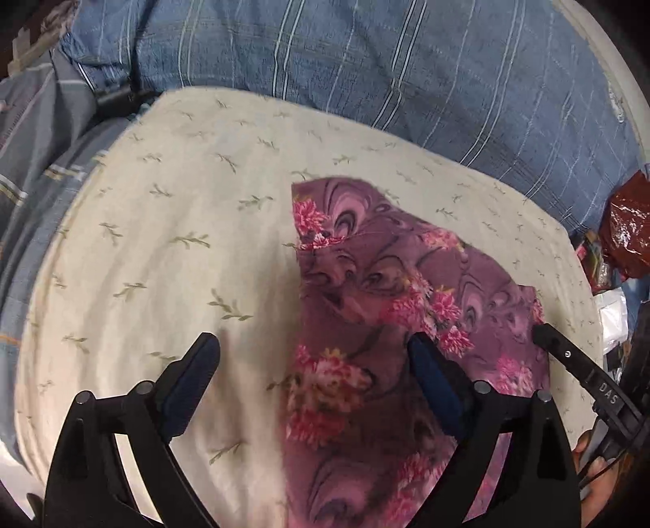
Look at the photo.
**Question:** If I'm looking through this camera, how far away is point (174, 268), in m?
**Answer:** 0.130 m.

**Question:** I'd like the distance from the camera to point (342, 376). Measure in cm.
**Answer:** 9.1 cm.

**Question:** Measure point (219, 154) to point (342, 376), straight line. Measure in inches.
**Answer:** 7.3 in.

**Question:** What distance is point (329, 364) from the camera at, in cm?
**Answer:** 9.4 cm.

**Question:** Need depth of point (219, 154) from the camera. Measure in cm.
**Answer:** 17.9 cm.

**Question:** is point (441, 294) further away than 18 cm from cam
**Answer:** No.

